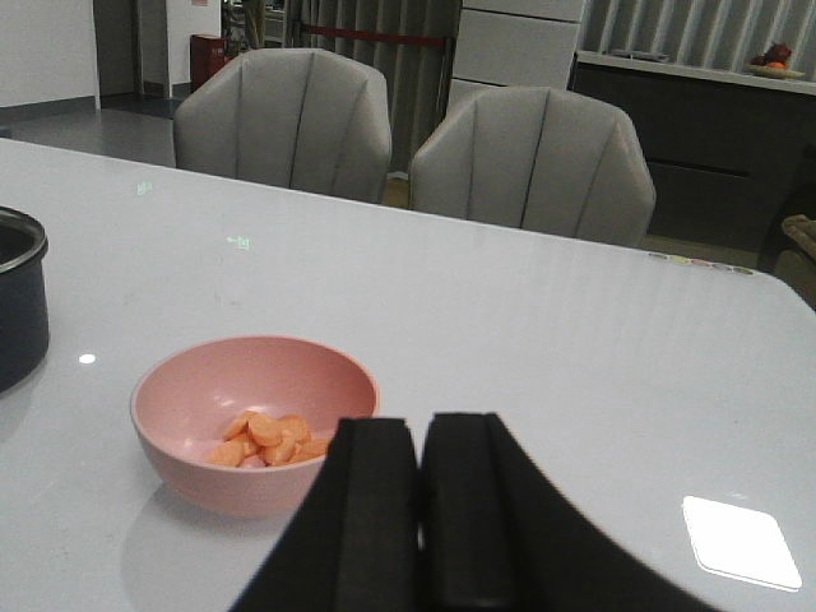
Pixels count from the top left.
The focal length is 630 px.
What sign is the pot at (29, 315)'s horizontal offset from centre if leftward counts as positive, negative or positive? positive
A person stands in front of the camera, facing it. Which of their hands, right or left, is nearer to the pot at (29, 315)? right
